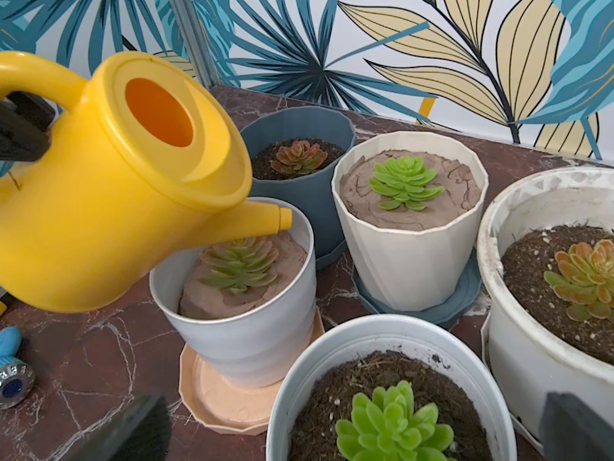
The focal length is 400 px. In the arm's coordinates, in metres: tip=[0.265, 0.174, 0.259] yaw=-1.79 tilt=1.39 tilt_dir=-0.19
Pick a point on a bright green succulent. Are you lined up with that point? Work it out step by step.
Bright green succulent: pixel (399, 180)
Spot straight below the gripper: below the picture
Offset right in the picture: about 0.026 m
Offset up in the picture: about 0.240 m
Picture right, in the arm's axes = (cos(yaw), sin(yaw)) = (cos(-1.79), sin(-1.79)) = (-0.217, -0.976)
Picture up, in the arm's axes = (-sin(yaw), cos(yaw)) = (0.976, -0.217)
Move = offset right * picture right + offset up * picture up = 0.026 * (-0.217, -0.976) + 0.240 * (0.976, -0.217) = (0.229, -0.077) m
Goal = tip + move = (0.265, 0.174) + (0.229, -0.077) = (0.494, 0.097) m
Length of the move = sqrt(0.229^2 + (-0.077)^2) = 0.242 m
Lined up (within 0.02 m)? 0.242 >= 0.02, so no
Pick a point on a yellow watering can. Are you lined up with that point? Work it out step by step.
Yellow watering can: pixel (137, 185)
Spot straight below the gripper: below the picture
Offset right in the picture: about -0.102 m
Offset up in the picture: about 0.101 m
Picture right, in the arm's axes = (cos(yaw), sin(yaw)) = (cos(-1.79), sin(-1.79)) = (-0.217, -0.976)
Picture up, in the arm's axes = (-sin(yaw), cos(yaw)) = (0.976, -0.217)
Move = offset right * picture right + offset up * picture up = -0.102 * (-0.217, -0.976) + 0.101 * (0.976, -0.217) = (0.121, 0.078) m
Goal = tip + move = (0.265, 0.174) + (0.121, 0.078) = (0.386, 0.252) m
Length of the move = sqrt(0.121^2 + 0.078^2) = 0.144 m
Lined up (within 0.02 m)? 0.144 >= 0.02, so no
